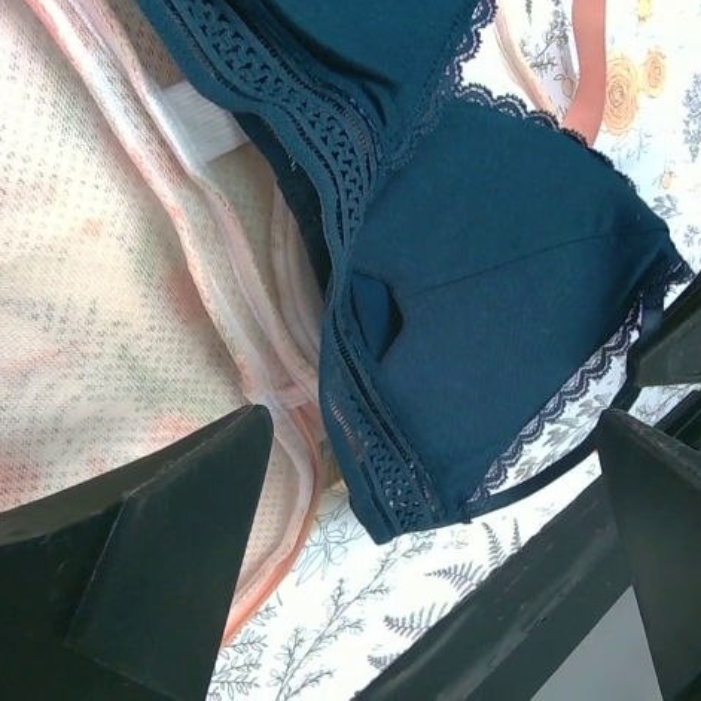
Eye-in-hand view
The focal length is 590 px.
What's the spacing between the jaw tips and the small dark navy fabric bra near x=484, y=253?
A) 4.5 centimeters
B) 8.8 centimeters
B)

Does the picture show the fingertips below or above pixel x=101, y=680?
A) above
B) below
A)

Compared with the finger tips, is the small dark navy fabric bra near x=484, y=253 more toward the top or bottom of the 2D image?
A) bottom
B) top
B)

